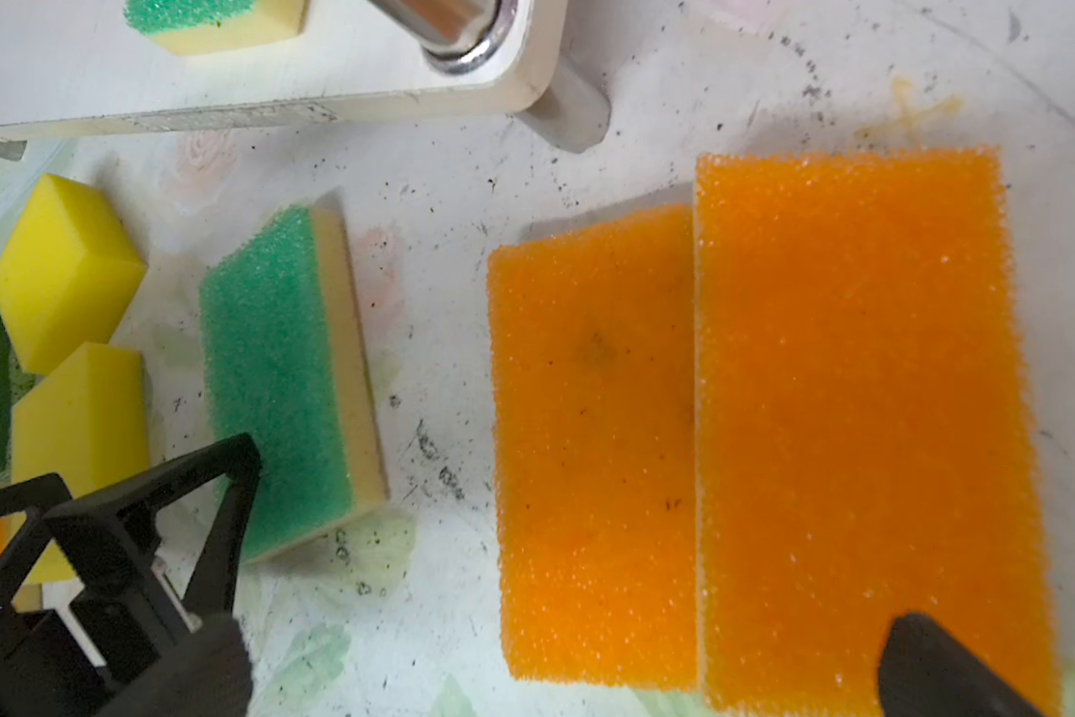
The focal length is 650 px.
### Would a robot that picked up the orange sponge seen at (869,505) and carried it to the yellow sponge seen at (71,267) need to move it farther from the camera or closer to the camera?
farther

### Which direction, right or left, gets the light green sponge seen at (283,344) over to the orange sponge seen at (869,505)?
right

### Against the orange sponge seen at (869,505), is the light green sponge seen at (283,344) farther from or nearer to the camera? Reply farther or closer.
farther

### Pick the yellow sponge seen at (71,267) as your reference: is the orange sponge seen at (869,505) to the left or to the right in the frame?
right

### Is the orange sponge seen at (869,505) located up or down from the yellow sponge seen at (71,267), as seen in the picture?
down

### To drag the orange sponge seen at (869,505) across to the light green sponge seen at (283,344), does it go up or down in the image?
up

